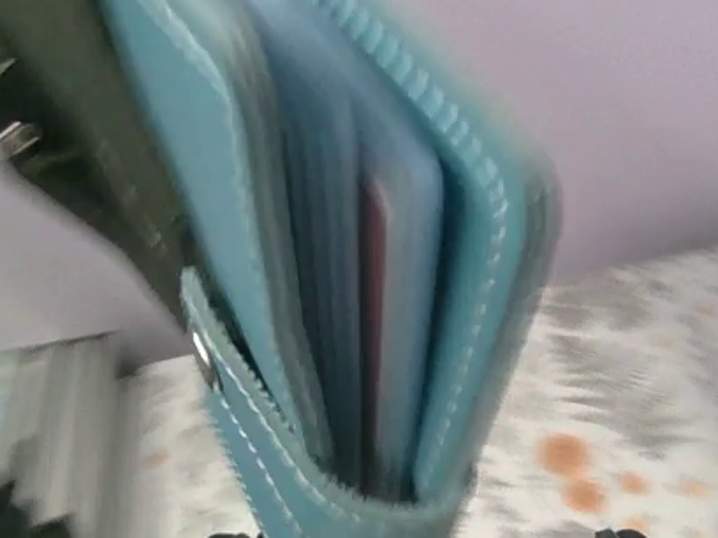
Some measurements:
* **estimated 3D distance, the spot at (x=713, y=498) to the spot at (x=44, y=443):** 0.534 m.
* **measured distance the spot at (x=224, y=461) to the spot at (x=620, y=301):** 0.393 m.
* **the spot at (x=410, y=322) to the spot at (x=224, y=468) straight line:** 0.565 m.
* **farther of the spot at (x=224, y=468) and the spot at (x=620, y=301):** The spot at (x=620, y=301).
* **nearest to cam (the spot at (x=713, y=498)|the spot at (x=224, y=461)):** The spot at (x=713, y=498).
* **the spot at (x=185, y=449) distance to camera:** 0.627 m.
